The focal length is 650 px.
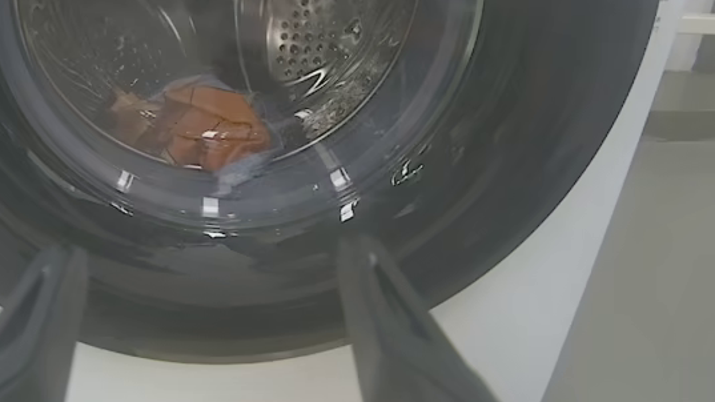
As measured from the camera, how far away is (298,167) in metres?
0.499

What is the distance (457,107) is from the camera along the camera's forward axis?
0.452m

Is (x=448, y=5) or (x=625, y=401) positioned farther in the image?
(x=625, y=401)

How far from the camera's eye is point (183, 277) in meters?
0.430

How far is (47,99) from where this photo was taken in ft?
1.295

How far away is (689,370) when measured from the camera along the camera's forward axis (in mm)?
892

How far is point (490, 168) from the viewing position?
17.81 inches

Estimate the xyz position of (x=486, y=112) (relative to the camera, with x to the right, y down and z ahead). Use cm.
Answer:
(8.2, -5.7, 44.2)

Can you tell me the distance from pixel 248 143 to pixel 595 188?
26.4 cm

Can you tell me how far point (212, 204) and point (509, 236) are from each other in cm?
20.7

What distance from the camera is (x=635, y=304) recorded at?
1.001m

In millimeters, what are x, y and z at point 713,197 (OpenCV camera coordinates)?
(652, -7, 1339)

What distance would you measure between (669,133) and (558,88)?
4.082 feet

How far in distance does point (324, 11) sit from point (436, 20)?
0.251 feet

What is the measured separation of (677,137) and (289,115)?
4.222ft

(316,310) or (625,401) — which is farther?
(625,401)

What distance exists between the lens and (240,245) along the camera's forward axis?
445 mm

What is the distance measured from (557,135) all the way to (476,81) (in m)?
0.062

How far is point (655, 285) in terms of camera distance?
3.452 ft

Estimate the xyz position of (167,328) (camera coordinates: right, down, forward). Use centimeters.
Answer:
(-13.1, 8.9, 43.7)
